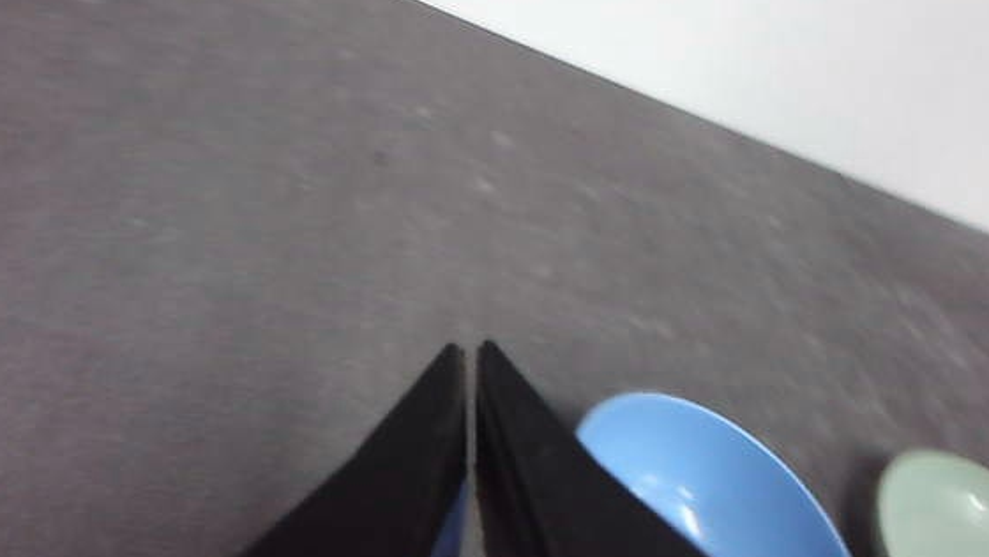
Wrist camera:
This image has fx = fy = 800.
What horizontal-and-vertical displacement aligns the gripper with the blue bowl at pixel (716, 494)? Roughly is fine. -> Roughly 0.11 m to the right and 0.20 m down.
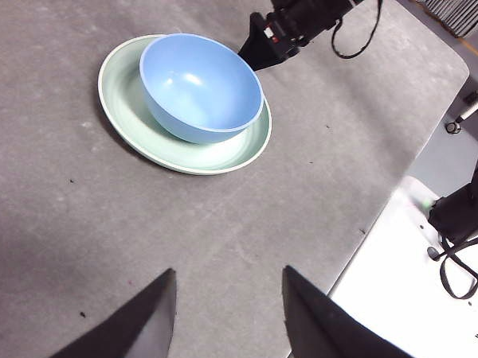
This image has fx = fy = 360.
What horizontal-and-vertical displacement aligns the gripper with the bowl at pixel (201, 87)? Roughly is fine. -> Roughly 0.04 m to the left and 0.04 m up.
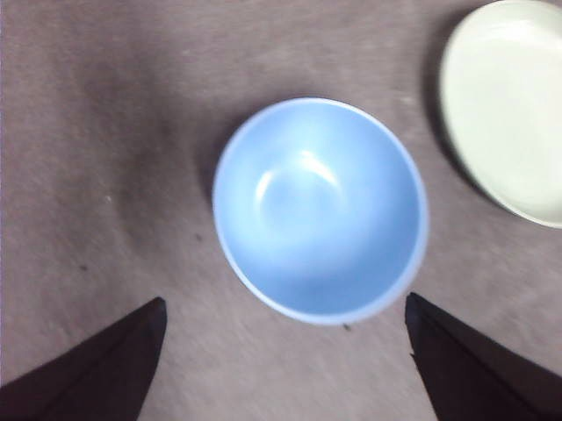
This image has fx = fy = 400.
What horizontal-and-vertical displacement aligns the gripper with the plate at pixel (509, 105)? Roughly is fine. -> Roughly 0.19 m to the right and 0.03 m up.
